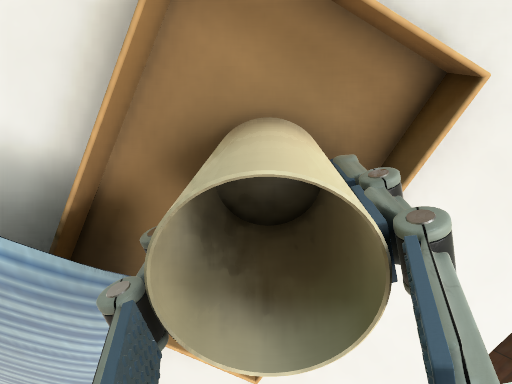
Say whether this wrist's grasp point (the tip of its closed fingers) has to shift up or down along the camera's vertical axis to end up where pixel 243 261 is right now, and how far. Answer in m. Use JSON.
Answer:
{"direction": "down", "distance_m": 0.025}

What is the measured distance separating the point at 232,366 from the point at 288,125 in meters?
0.112

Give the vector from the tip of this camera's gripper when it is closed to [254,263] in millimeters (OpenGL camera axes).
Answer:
(-8, -26, -9)

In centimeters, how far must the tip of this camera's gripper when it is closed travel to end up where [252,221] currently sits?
4.5

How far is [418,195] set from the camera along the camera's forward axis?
0.217 m

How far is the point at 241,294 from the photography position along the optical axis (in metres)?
0.156

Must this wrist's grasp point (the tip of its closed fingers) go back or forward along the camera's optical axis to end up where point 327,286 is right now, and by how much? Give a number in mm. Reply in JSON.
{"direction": "back", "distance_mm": 23}

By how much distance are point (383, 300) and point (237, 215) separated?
11.7 centimetres

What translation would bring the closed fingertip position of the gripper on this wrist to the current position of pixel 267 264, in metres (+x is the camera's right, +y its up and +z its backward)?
(-0.001, -0.027, -0.009)

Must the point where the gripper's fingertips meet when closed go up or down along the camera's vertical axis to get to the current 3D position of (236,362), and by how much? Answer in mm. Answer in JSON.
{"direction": "down", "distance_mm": 50}

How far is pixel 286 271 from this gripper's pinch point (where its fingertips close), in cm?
3.0

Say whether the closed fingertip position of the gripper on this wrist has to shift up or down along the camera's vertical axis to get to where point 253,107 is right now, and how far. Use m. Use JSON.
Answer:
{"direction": "up", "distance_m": 0.057}

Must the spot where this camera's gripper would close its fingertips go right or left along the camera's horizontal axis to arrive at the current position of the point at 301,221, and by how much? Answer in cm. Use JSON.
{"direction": "right", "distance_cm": 1.9}

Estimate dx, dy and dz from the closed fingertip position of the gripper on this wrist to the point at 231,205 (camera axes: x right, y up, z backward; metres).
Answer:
(-0.022, 0.002, -0.040)

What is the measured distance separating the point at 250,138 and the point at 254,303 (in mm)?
71

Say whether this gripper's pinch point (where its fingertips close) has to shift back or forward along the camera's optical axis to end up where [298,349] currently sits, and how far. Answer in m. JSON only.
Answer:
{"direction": "back", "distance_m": 0.041}

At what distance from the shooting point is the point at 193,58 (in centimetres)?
18.8

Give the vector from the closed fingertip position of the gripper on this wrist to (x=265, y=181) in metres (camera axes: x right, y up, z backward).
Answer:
(-0.001, 0.016, -0.033)

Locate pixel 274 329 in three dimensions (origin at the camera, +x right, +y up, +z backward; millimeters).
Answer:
(7, -55, -140)

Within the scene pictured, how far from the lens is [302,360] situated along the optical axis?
12.4cm
